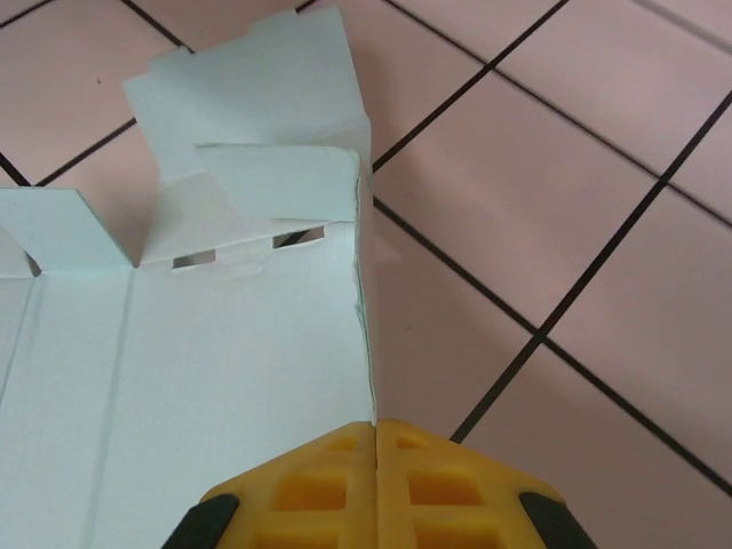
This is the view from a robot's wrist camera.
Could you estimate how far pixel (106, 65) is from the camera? Its depth is about 22.4 centimeters.
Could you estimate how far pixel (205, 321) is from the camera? Its depth is about 17.2 centimeters.
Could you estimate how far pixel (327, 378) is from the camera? Its depth is about 16.3 centimeters.
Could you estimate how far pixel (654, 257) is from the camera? Its depth is about 19.0 centimeters.
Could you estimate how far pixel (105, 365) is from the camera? Its depth is about 16.6 centimeters.
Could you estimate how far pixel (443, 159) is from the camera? Its depth is about 20.7 centimeters.
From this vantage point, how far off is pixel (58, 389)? Somewhere near 16.2 centimeters.
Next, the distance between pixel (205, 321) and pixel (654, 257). I get 18.6 centimeters.
